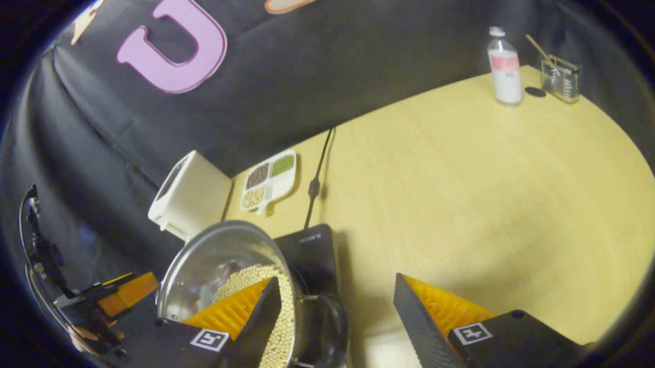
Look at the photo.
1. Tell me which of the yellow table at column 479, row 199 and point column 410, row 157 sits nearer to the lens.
The yellow table at column 479, row 199
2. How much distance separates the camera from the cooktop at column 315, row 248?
About 26.9 cm
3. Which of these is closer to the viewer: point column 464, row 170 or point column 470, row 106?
Point column 464, row 170
